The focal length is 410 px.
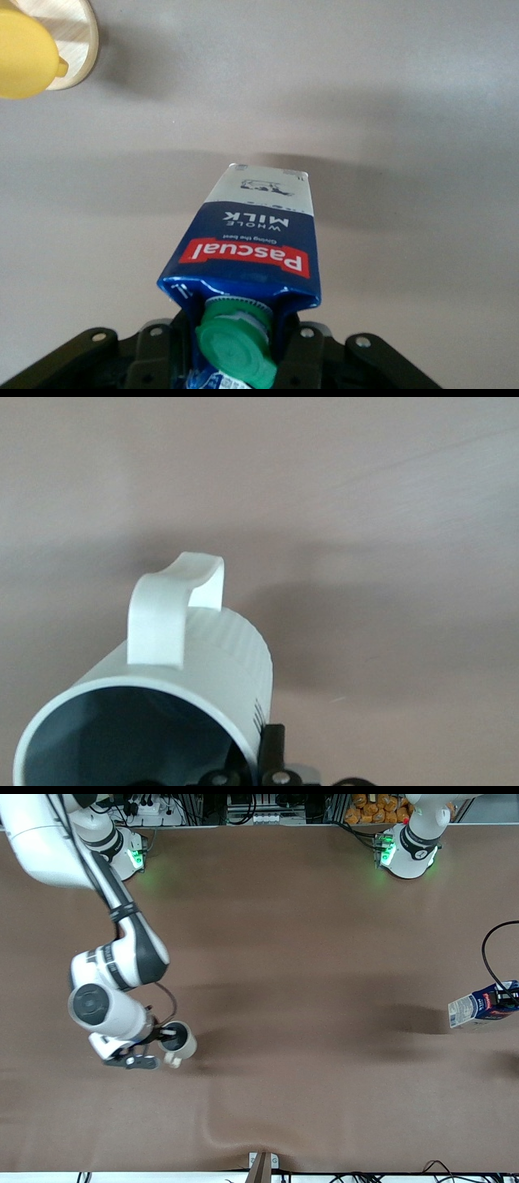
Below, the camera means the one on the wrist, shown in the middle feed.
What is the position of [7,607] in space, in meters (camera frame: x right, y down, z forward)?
(-0.183, 0.012, 0.310)

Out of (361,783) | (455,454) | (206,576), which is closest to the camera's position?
(361,783)

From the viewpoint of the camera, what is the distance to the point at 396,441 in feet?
0.85

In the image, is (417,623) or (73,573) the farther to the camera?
(73,573)

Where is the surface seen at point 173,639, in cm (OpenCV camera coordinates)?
(-3.0, 1.7, 14.5)

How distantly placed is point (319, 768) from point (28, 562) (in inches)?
10.27

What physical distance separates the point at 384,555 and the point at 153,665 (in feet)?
0.59

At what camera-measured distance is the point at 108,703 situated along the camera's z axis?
18.7 cm

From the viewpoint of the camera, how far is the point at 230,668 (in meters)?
0.16

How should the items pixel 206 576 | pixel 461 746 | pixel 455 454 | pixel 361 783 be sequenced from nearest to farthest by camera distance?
1. pixel 361 783
2. pixel 206 576
3. pixel 455 454
4. pixel 461 746

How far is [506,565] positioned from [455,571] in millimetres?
34

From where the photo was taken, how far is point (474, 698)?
0.919ft

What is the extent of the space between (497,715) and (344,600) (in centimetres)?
14.0

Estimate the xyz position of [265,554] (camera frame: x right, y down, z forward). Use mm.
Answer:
(5, -26, 281)

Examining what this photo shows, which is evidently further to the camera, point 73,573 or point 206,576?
point 73,573

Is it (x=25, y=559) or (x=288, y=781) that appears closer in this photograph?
(x=288, y=781)

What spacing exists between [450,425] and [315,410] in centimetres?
8.7

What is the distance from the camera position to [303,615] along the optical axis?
28.5 cm

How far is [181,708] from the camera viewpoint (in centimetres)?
22.3

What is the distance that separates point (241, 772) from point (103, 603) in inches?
8.23

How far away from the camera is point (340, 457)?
0.26 meters

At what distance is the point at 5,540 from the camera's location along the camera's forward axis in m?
0.30

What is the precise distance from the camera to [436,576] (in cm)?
27.0
